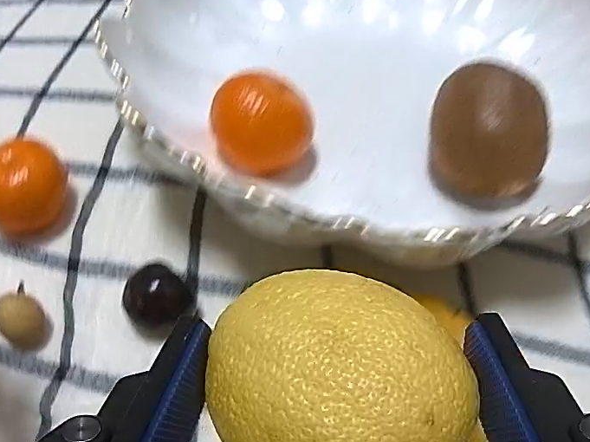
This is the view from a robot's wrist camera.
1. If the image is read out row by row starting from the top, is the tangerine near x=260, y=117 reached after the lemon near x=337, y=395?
no
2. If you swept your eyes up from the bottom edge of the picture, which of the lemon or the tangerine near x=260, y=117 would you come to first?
the lemon
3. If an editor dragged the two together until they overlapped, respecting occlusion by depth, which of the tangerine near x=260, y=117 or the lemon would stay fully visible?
the lemon
